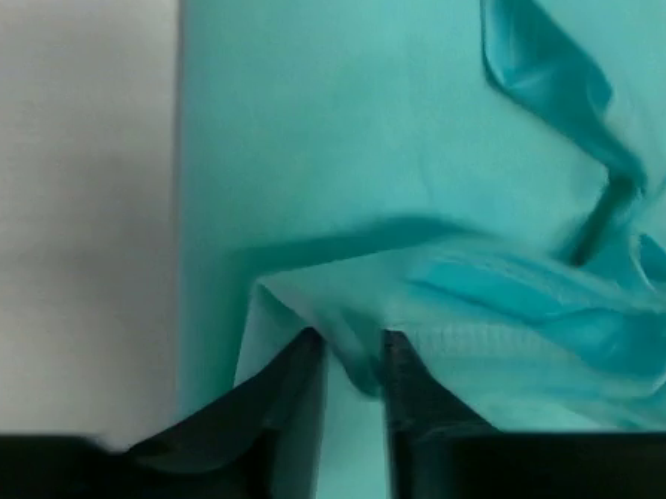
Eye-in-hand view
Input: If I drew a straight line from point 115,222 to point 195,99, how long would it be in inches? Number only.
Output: 1.5
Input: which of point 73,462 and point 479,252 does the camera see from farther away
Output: point 479,252
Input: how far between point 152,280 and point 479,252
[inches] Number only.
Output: 3.6
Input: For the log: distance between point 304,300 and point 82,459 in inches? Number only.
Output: 4.7
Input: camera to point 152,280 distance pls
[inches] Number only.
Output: 6.5
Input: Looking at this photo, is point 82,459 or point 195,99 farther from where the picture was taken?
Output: point 195,99
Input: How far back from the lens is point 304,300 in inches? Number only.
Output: 6.1
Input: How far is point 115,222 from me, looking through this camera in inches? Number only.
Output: 6.2
